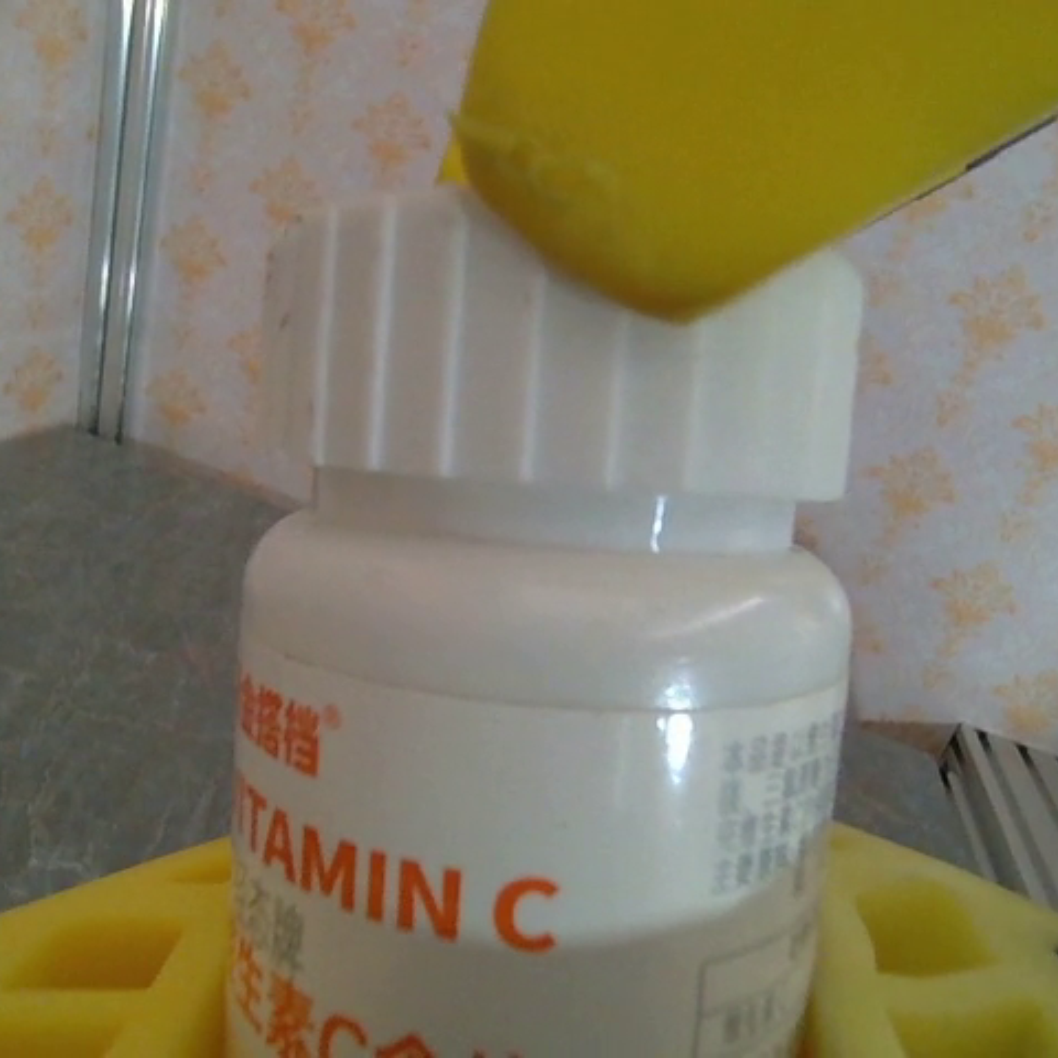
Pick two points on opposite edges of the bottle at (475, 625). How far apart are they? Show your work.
True size: about 4.5 cm
Edges: (242, 618), (850, 638)
Apparent size = sqrt((850 - 242)^2 + (638 - 618)^2) = 608 px
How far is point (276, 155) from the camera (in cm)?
64.0
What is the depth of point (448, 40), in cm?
58.5
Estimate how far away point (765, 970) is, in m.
0.060
